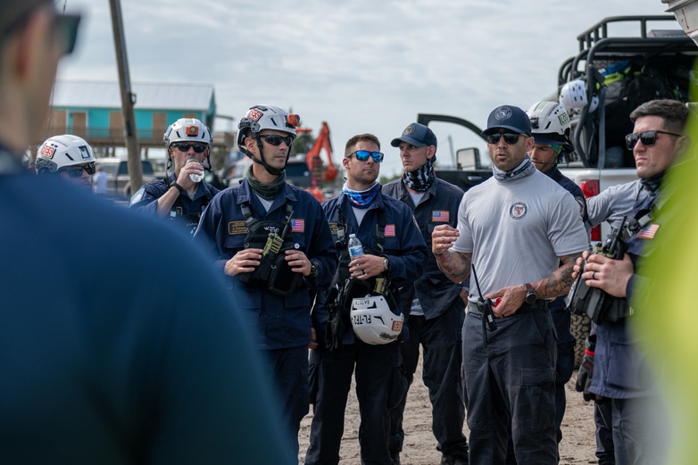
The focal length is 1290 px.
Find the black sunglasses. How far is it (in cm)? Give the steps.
Position in the image: (60, 29)
Edge pixels: (10, 22), (77, 32)
Span in the image = sqrt((77 - 10)^2 + (32 - 22)^2) = 68 px
Real span ≈ 13.1 cm
Depth = focal length * real span / span in the image = 1290 * 13.1 / 68 = 248.5 cm
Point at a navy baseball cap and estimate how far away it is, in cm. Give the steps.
Position in the image: (509, 120)
Edge pixels: (488, 119), (531, 122)
Span in the image = sqrt((531 - 488)^2 + (122 - 119)^2) = 43 px
Real span ≈ 16.7 cm
Depth = focal length * real span / span in the image = 1290 * 16.7 / 43 = 501.0 cm
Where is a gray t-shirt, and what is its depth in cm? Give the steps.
Position in the image: (518, 230)
Edge pixels: (453, 250), (577, 203)
Span in the image = sqrt((577 - 453)^2 + (250 - 203)^2) = 133 px
Real span ≈ 49.6 cm
Depth = focal length * real span / span in the image = 1290 * 49.6 / 133 = 481.1 cm
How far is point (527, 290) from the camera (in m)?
4.71
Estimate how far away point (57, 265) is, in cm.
239.8
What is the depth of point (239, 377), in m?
2.44
